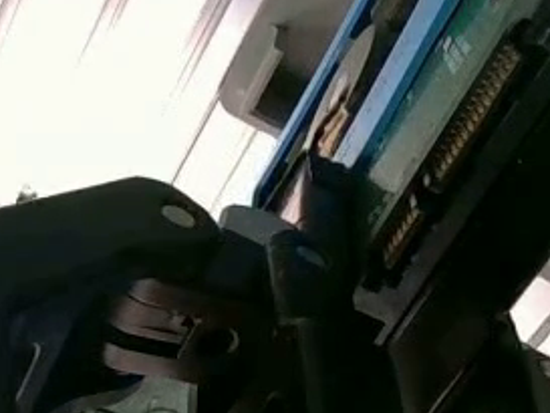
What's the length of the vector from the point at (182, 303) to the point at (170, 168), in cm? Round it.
31 centimetres
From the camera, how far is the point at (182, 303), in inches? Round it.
Somewhere near 4 inches.
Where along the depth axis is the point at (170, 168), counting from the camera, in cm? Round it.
About 41 centimetres.
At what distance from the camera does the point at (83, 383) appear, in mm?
102 millimetres from the camera.
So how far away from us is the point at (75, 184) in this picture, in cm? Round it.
I'd estimate 42 centimetres.
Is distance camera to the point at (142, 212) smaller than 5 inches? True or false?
True
